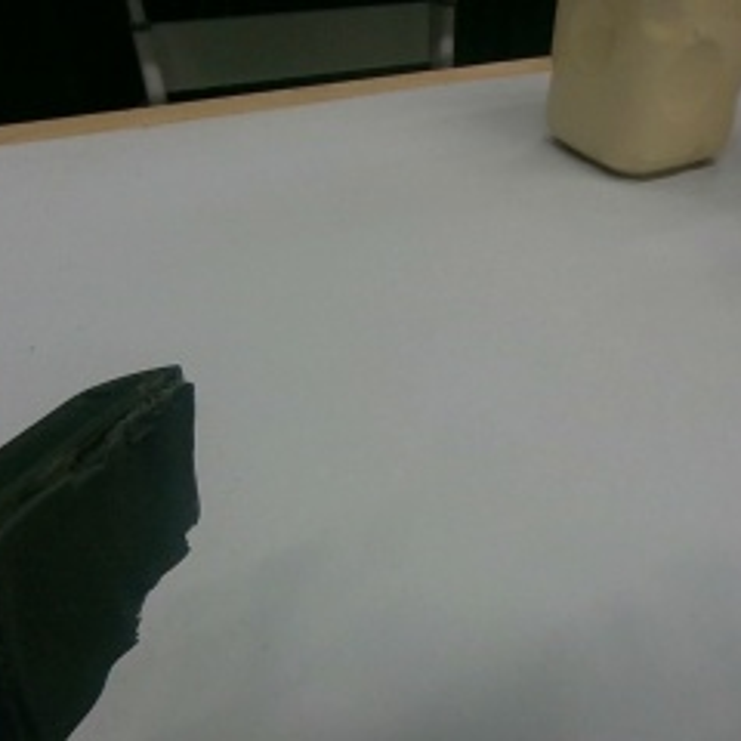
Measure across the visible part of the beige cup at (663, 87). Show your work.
True size ≈ 9.6 cm
Edges: (551, 87), (739, 87)
Apparent size = 739 − 551 = 188 px
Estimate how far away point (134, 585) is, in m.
0.07
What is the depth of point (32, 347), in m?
0.23
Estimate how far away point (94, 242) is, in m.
0.28
